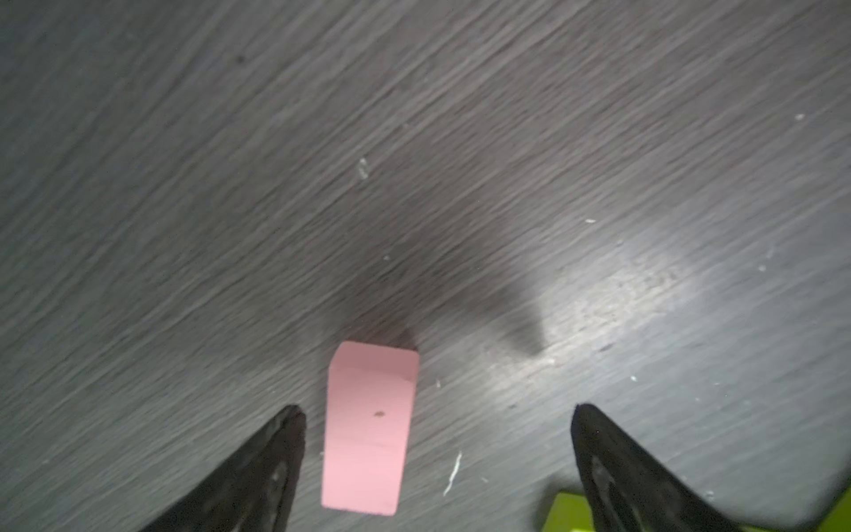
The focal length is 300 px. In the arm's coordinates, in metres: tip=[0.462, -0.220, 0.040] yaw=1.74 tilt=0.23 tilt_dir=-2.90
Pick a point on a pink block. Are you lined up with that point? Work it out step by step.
Pink block: pixel (368, 433)
Going straight down, the gripper lands at: (433, 386)
Gap right in the image ≈ -0.021 m
Gap up in the image ≈ -0.005 m
Image right, in the arm's axes = (cos(yaw), sin(yaw)) = (cos(1.74), sin(1.74)) = (-0.168, 0.986)
Image up, in the arm's axes = (-sin(yaw), cos(yaw)) = (-0.986, -0.168)
Move = gap right × image right + gap up × image up = -0.021 × (-0.168, 0.986) + (-0.005) × (-0.986, -0.168) = (0.008, -0.020) m
Goal = tip + move = (0.462, -0.220) + (0.008, -0.020) = (0.470, -0.240) m
Distance to move = √(0.008² + (-0.020)²) = 0.022 m
Lined up (within 0.02 m)? 0.022 ≥ 0.02, so no
